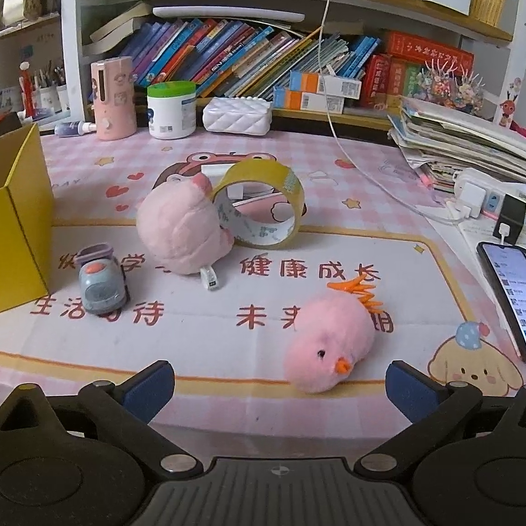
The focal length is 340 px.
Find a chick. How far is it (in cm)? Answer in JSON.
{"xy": [329, 345], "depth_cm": 21.3}
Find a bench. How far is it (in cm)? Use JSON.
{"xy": [381, 194], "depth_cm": 46.5}
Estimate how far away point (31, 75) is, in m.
0.675
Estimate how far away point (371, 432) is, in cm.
21.3
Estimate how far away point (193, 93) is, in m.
0.533
